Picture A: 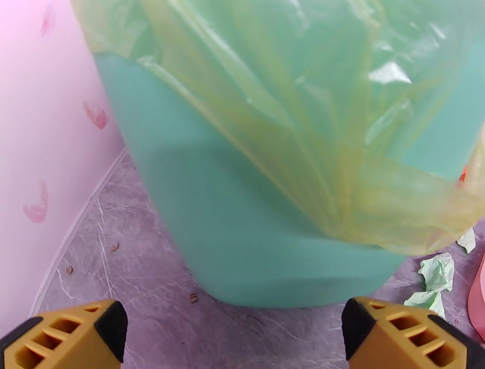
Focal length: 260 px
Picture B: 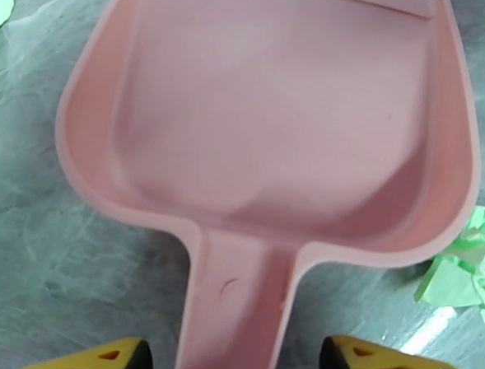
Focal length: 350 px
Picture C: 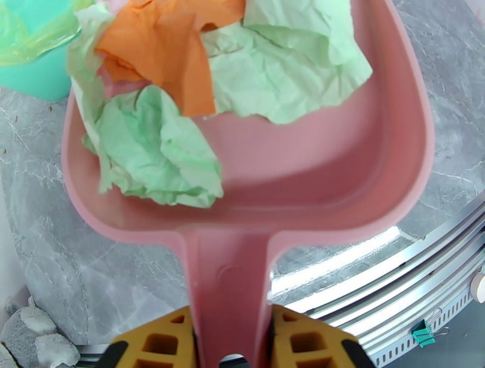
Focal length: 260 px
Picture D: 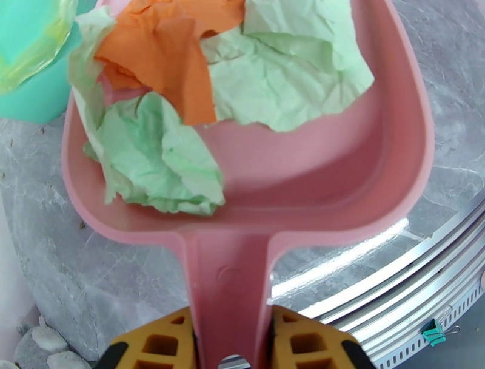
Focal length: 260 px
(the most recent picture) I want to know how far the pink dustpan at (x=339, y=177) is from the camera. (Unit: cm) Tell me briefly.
9.2 cm or so.
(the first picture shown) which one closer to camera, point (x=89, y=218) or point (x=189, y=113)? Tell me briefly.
It's point (x=189, y=113).
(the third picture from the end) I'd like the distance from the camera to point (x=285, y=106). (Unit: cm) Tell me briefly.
I'd estimate 12.4 cm.
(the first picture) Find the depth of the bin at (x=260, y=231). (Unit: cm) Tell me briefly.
Looks like 10.1 cm.
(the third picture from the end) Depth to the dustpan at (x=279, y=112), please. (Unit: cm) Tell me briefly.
Roughly 12.4 cm from the viewpoint.
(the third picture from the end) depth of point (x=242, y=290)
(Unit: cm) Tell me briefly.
Roughly 8.3 cm from the viewpoint.
